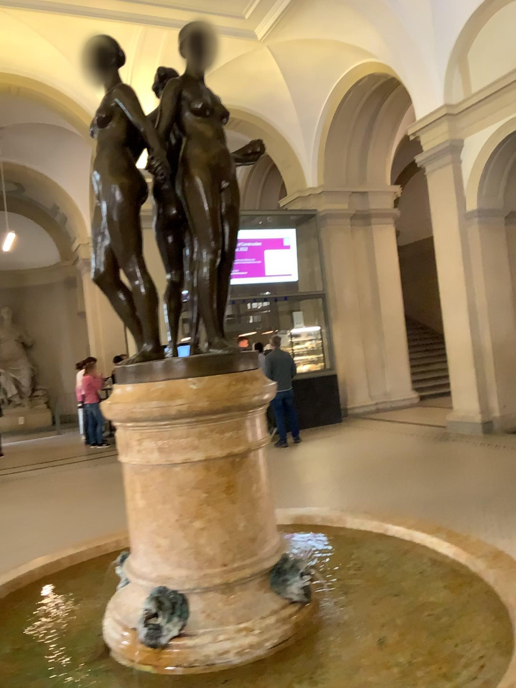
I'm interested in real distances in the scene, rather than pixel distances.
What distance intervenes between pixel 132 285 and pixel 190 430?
462 mm

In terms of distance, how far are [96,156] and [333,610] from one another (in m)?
1.55

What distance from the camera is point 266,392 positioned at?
1.67 metres

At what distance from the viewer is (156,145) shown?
158cm

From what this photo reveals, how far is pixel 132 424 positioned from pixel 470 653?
43.0 inches

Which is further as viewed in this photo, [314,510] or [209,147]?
[314,510]

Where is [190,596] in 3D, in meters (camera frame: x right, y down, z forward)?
(-0.18, 0.69, 1.55)

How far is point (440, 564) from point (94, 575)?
55.6 inches

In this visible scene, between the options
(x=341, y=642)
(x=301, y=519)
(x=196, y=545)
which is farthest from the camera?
(x=301, y=519)

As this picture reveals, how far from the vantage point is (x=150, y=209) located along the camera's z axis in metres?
1.72

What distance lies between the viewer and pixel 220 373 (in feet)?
5.25

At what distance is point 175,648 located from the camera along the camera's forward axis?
4.84 ft

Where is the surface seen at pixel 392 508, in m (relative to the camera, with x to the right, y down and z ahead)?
(0.58, 0.72, 2.51)

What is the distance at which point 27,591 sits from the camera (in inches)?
87.8

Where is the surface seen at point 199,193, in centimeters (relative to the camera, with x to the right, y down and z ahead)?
(-17, -42, 163)

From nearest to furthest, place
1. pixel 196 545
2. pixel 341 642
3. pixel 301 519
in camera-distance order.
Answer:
pixel 196 545, pixel 341 642, pixel 301 519

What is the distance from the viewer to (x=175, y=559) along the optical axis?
5.15 feet

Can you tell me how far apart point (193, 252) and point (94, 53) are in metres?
0.66

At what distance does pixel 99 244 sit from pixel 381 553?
59.5 inches

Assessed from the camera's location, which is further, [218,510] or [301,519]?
[301,519]

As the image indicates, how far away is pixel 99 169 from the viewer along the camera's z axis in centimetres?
163

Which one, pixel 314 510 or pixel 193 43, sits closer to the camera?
pixel 193 43

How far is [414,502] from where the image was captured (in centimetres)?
269
